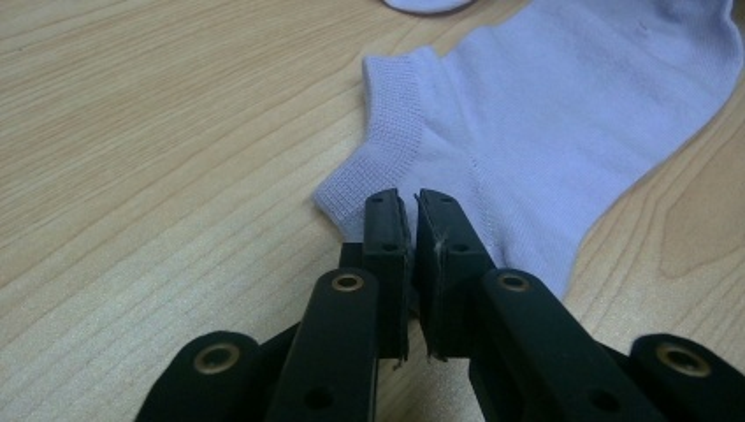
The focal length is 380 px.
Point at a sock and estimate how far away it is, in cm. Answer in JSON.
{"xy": [526, 123], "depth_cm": 12.6}
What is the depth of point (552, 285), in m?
0.10
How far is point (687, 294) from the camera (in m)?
0.11
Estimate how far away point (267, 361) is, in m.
0.06
